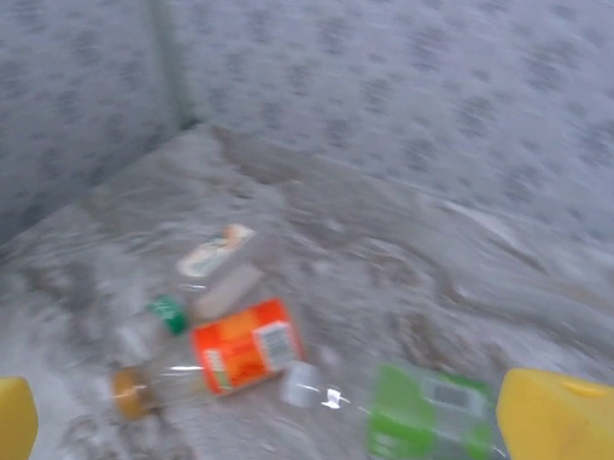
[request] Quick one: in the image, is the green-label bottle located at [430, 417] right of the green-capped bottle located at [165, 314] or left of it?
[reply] Right.
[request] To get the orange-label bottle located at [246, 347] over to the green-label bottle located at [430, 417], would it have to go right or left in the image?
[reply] Right.
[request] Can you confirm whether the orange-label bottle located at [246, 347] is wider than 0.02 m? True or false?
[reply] True.
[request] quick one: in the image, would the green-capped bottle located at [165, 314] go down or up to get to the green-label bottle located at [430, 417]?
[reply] Down.
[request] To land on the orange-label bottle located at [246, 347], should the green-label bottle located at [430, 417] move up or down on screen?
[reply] Up.
